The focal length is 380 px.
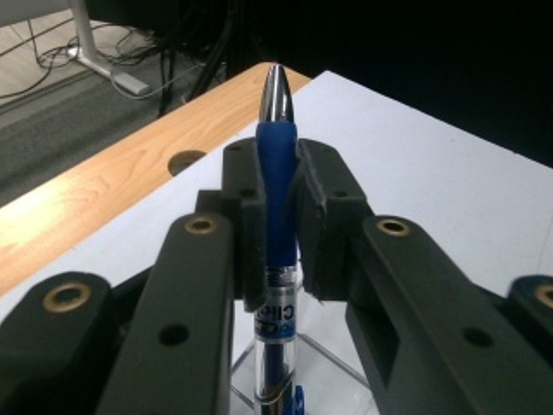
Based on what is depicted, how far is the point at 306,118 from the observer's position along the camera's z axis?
42.9 cm

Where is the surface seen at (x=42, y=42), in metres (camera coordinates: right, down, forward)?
(-1.085, -0.766, 1.655)

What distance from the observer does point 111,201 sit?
1.103 feet

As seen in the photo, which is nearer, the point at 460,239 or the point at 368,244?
the point at 368,244

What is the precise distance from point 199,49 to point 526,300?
6.122ft

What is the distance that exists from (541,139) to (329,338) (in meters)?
0.566

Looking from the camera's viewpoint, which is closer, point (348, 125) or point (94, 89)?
point (348, 125)

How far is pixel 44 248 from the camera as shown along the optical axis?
0.294 metres

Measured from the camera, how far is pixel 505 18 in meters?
0.610

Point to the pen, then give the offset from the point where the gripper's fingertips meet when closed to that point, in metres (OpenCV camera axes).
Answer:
[277, 163], offset (0.003, -0.008, -0.004)

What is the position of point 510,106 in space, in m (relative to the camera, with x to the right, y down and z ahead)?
(0.385, -0.167, 0.643)

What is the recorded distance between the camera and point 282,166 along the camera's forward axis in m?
0.104

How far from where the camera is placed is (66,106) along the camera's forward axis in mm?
1372

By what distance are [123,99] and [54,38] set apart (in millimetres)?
623

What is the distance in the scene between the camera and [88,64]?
153.0cm

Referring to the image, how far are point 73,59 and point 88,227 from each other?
1619 millimetres

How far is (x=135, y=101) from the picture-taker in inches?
57.50
